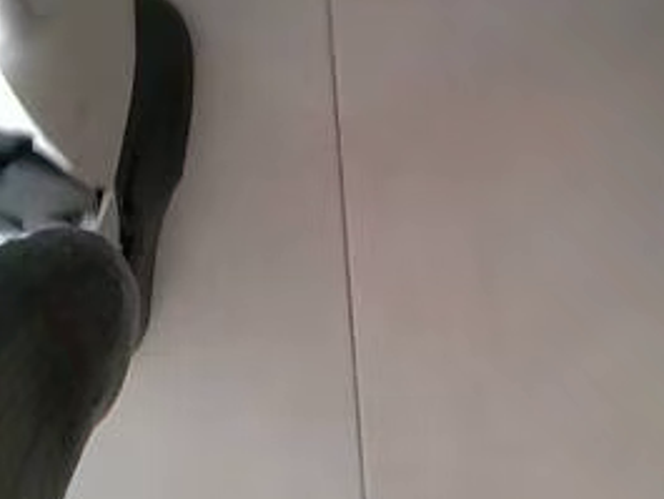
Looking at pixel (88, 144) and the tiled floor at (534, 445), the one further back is the tiled floor at (534, 445).
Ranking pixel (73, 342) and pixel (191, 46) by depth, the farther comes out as pixel (191, 46).
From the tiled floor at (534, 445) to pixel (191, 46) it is 0.315 m.
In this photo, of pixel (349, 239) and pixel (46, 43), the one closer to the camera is pixel (46, 43).
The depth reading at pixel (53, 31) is 0.247 m.
